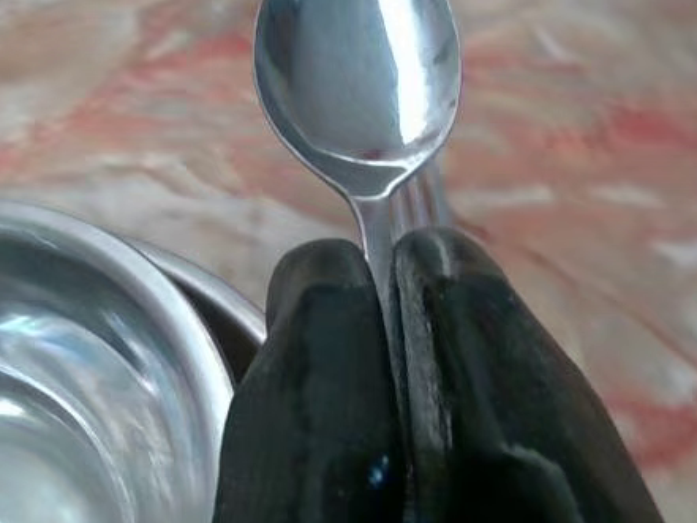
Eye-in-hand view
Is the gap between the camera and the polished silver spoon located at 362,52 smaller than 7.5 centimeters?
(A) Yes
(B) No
B
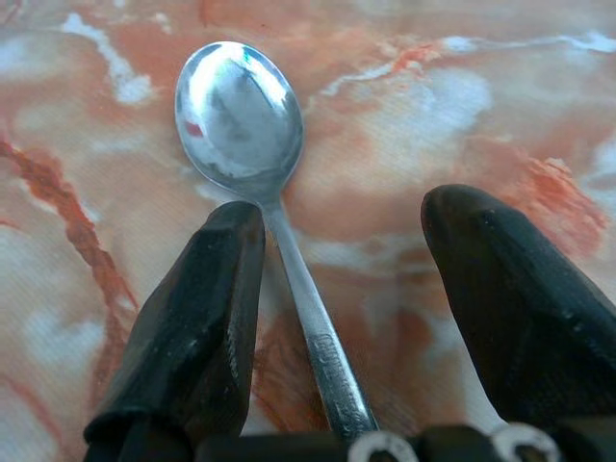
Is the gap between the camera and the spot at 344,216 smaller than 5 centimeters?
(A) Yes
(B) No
B
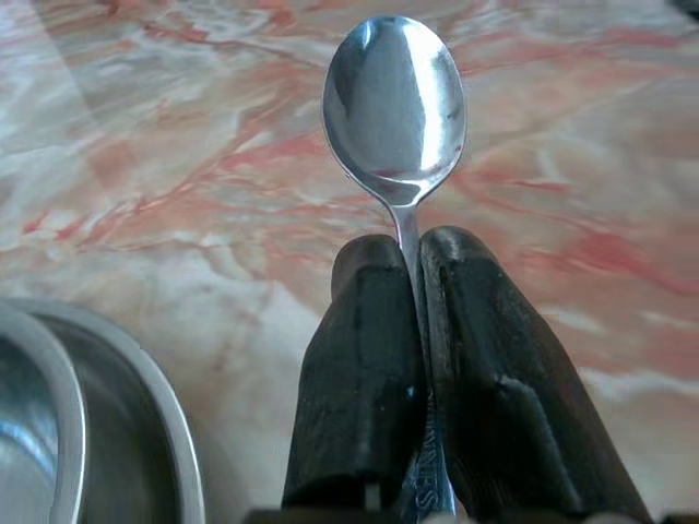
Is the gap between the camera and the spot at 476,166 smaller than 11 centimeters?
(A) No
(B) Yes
A
